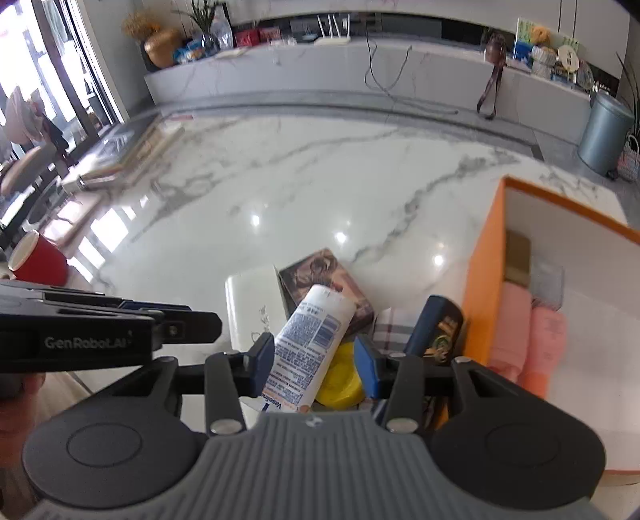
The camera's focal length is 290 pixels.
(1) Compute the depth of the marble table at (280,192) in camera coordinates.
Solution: The camera sees the marble table at (280,192) at a depth of 16.0 inches.
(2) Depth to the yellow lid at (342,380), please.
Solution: Seen from the camera, the yellow lid at (342,380) lies at a depth of 8.6 inches.
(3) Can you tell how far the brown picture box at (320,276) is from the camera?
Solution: The estimated depth of the brown picture box at (320,276) from the camera is 11.3 inches.
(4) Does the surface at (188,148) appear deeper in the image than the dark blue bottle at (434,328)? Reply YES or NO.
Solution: YES
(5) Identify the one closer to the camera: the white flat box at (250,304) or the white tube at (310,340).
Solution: The white flat box at (250,304) and the white tube at (310,340) differ in depth, and the closer of them is the white tube.
